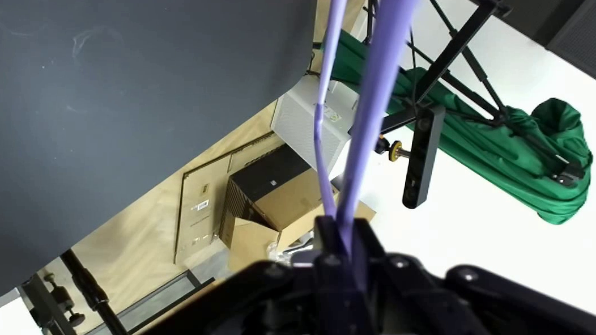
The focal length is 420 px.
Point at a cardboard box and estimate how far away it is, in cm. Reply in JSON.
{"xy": [274, 205], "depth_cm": 249.3}
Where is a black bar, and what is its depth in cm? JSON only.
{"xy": [96, 296], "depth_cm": 74.8}
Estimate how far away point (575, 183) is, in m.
1.47
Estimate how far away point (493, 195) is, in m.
2.17
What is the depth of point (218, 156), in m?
2.30
